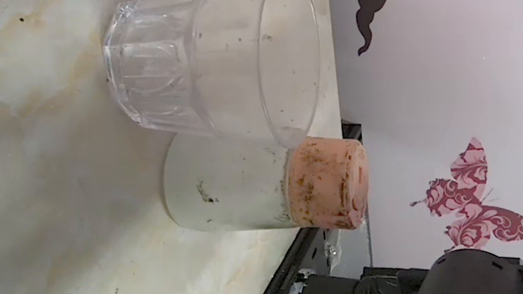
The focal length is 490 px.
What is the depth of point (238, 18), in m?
0.217
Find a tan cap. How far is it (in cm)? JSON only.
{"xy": [326, 163], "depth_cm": 27.1}
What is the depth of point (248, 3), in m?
0.218
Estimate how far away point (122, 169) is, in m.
0.265
